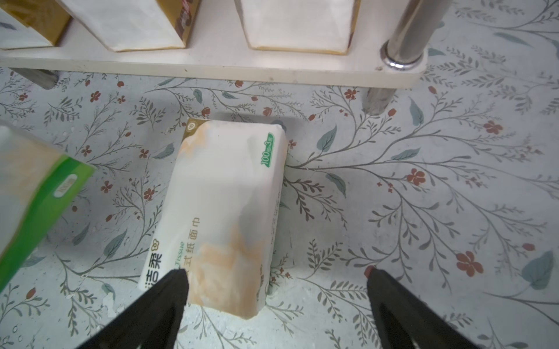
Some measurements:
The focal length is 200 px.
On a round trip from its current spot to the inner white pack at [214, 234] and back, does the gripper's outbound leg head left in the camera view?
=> Yes.
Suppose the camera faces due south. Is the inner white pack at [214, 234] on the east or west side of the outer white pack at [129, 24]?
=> West.
